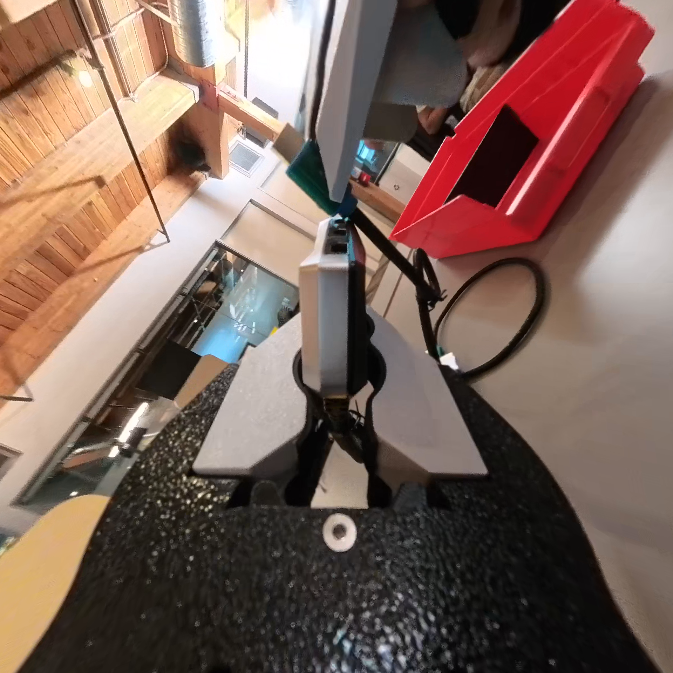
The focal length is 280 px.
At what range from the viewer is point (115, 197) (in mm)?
3424

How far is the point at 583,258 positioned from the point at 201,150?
5.052 meters

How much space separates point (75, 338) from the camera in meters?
3.328

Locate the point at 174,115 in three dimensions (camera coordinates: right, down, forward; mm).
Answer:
(-1766, -2408, 3076)

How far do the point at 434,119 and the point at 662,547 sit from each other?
2.248 m

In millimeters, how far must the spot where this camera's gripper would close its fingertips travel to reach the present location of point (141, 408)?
1819

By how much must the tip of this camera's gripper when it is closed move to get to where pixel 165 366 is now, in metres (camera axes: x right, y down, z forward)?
(-0.922, 0.177, 1.375)

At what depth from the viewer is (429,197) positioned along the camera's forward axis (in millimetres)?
544

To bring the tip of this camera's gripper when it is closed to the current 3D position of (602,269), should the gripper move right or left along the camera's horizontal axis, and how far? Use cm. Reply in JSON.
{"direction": "right", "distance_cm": 20.9}

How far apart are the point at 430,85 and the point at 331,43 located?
4.2cm

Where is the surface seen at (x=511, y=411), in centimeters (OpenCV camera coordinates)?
(14.4, 6.2, 23.2)

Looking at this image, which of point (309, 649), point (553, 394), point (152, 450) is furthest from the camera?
point (553, 394)

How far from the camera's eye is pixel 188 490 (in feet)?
0.195

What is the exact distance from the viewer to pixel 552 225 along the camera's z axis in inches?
11.80

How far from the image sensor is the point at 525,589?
43 millimetres

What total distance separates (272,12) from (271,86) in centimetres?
78.2

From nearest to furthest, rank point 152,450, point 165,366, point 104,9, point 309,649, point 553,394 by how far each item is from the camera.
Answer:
point 309,649
point 152,450
point 553,394
point 165,366
point 104,9

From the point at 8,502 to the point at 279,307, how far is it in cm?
352.1

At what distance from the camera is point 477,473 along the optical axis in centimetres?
6.3

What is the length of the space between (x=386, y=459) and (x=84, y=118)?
4043mm

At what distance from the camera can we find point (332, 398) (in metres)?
0.081

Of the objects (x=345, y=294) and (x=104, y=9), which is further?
(x=104, y=9)

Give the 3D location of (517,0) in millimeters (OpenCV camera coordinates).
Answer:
(83, -154, 130)

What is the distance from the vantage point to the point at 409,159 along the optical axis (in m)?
4.146

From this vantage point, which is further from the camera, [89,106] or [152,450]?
[89,106]

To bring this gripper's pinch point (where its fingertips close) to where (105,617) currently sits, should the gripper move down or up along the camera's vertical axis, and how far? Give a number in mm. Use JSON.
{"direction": "down", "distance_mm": 56}

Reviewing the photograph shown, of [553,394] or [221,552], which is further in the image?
[553,394]
